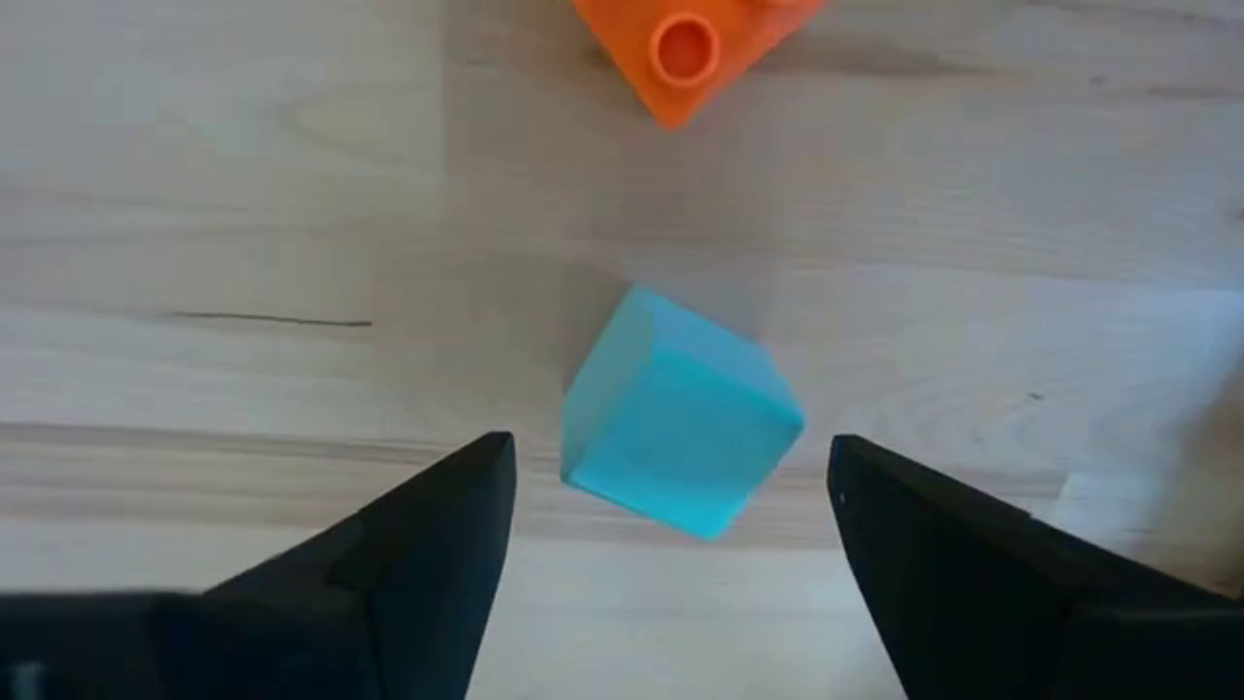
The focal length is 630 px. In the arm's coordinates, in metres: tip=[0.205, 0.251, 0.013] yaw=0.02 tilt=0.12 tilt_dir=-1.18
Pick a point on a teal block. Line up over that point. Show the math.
Teal block: pixel (679, 413)
Spot straight below the gripper: (679, 451)
Offset right in the image ≈ -0.002 m
Offset up in the image ≈ 0.013 m
Image right, in the arm's axes = (cos(yaw), sin(yaw)) = (cos(0.02), sin(0.02)) = (1.000, 0.020)
Image up, in the arm's axes = (-sin(yaw), cos(yaw)) = (-0.020, 1.000)
Move = offset right × image right + offset up × image up = -0.002 × (1.000, 0.020) + 0.013 × (-0.020, 1.000) = (-0.002, 0.013) m
Goal = tip + move = (0.205, 0.251) + (-0.002, 0.013) = (0.203, 0.264) m
Length of the move = √((-0.002)² + 0.013²) = 0.013 m
Lined up already (within 0.02 m)? 0.013 < 0.02, so yes
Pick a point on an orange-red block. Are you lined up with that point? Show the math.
Orange-red block: pixel (692, 45)
Spot straight below the gripper: (679, 451)
Offset right in the image ≈ 0.000 m
Offset up in the image ≈ 0.064 m
Image right, in the arm's axes = (cos(yaw), sin(yaw)) = (cos(0.02), sin(0.02)) = (1.000, 0.020)
Image up, in the arm's axes = (-sin(yaw), cos(yaw)) = (-0.020, 1.000)
Move = offset right × image right + offset up × image up = 0.000 × (1.000, 0.020) + 0.064 × (-0.020, 1.000) = (-0.001, 0.064) m
Goal = tip + move = (0.205, 0.251) + (-0.001, 0.064) = (0.204, 0.315) m
Length of the move = √((-0.001)² + 0.064²) = 0.064 m
Lined up (within 0.02 m)? 0.064 ≥ 0.02, so no
